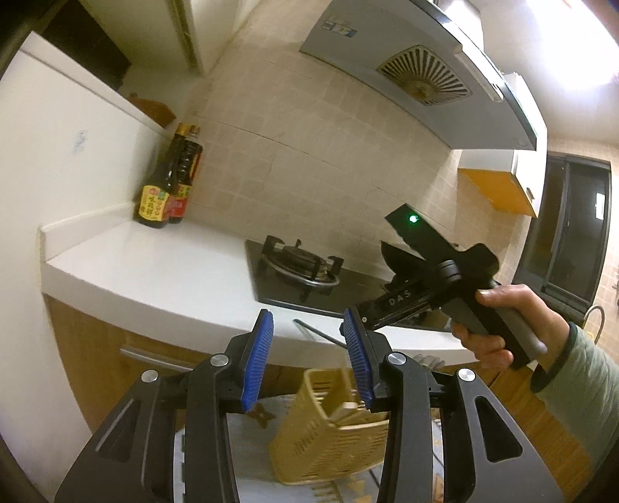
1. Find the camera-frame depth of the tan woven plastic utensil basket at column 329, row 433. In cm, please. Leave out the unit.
14.5
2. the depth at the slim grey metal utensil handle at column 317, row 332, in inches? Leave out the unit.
13.4
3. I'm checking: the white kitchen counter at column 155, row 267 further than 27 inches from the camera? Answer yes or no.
No
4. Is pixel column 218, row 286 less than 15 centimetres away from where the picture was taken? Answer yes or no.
No
